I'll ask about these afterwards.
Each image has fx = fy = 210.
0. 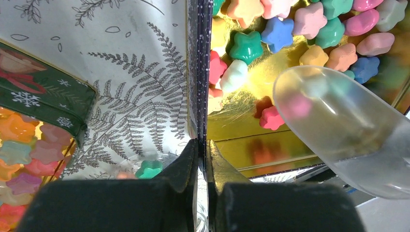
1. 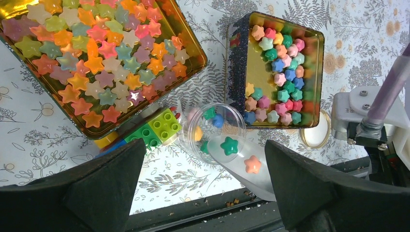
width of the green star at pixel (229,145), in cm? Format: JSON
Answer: {"answer_cm": 2.2}
